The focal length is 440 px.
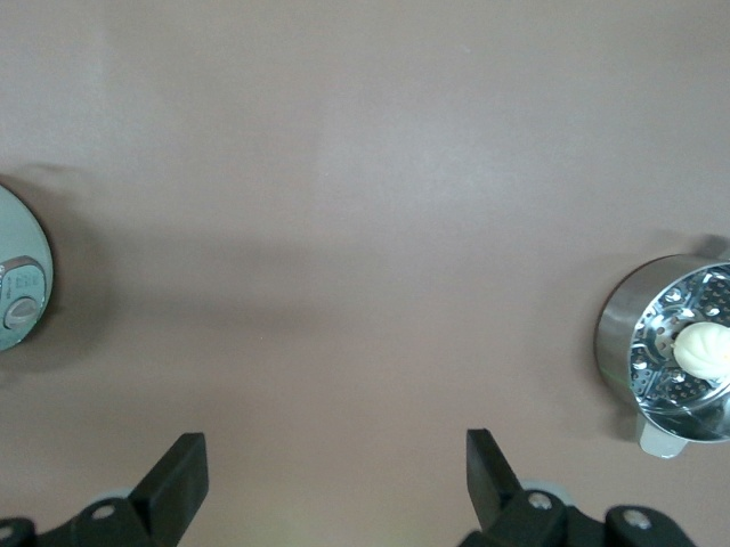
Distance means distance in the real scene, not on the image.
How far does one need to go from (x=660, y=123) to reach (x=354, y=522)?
707 millimetres

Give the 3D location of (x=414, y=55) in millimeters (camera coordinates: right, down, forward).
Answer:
(59, -276, 551)

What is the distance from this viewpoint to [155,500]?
113mm

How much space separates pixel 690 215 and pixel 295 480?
2.189 feet

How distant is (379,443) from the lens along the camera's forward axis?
64.2cm

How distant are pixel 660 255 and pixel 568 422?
0.268 m

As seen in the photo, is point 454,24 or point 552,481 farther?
point 552,481

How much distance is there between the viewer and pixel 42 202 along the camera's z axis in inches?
22.56

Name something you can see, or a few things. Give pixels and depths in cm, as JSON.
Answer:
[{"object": "white bun", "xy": [700, 347], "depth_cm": 57.5}, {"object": "steel steamer pot", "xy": [622, 331], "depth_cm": 57.7}]

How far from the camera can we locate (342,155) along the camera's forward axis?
57.0cm

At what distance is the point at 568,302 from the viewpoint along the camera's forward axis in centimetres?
61.0

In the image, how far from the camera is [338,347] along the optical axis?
61.5cm

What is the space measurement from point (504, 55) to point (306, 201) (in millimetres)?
312

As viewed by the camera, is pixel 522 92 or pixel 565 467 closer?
pixel 522 92

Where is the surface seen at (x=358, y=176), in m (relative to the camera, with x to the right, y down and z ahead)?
(-0.012, -0.129, 0.575)

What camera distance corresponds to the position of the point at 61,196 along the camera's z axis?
572 mm

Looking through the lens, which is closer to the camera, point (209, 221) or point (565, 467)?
point (209, 221)

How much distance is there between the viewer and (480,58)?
553mm
